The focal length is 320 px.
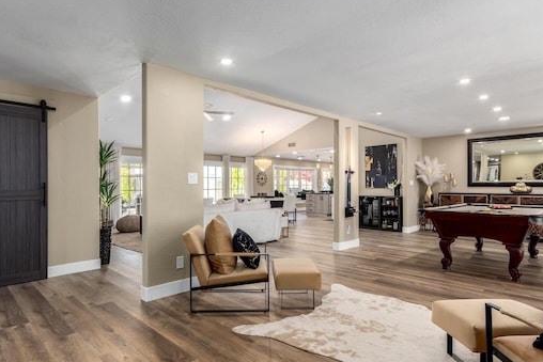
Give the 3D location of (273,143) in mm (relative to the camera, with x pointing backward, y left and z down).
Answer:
(-12383, -35, -1432)

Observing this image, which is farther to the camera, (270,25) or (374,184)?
(374,184)

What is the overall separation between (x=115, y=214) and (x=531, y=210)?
9439 mm

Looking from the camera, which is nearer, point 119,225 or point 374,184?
point 119,225

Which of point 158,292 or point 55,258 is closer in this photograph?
point 158,292

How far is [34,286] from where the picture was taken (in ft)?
12.5

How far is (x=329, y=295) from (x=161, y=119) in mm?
2710

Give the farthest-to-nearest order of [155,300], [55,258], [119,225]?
1. [119,225]
2. [55,258]
3. [155,300]

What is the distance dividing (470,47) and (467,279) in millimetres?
2934

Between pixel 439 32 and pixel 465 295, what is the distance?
2.82m

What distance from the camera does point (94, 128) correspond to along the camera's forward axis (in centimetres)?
470

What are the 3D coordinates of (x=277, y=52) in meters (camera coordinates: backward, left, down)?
(-3.25, -0.05, -1.29)

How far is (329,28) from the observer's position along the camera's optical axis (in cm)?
276

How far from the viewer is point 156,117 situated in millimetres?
3492

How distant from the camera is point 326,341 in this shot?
2584 mm

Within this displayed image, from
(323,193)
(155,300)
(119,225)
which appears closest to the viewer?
(155,300)

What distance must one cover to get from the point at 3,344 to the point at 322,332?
8.28ft

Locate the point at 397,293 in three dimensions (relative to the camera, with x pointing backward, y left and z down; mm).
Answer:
(-3760, -1418, 1276)

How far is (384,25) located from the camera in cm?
273

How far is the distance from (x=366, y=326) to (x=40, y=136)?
4492mm

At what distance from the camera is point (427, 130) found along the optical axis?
8107 mm

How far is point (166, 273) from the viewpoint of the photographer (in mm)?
3553

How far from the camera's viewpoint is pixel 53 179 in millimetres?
4283
